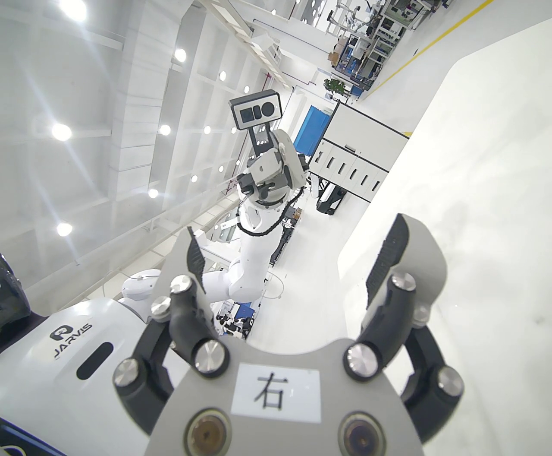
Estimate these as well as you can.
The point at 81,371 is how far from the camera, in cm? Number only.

30.1

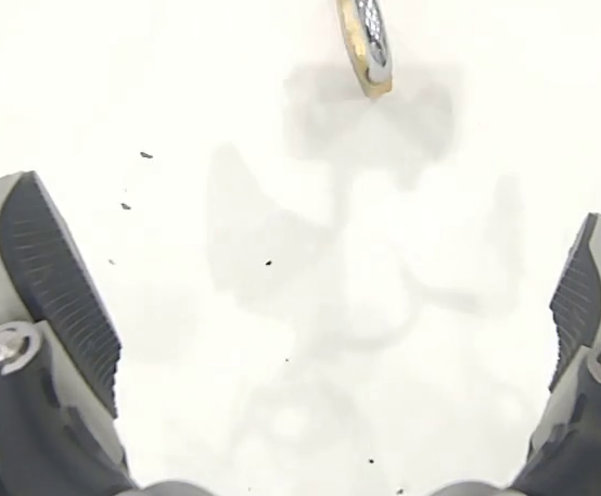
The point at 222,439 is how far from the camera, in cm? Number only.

24.6

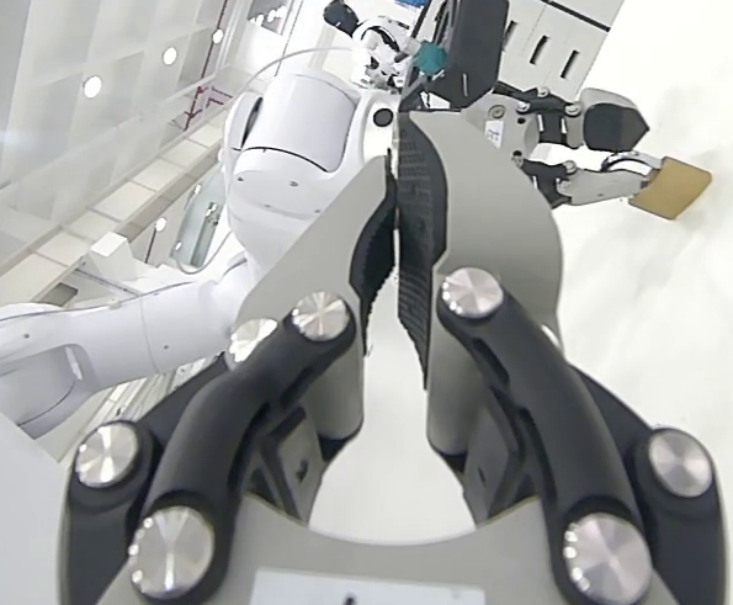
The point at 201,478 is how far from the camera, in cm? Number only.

7.0

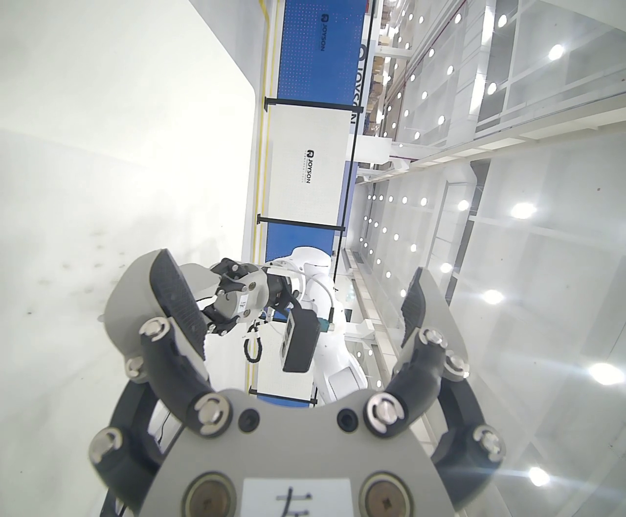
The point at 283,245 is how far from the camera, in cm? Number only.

321.2

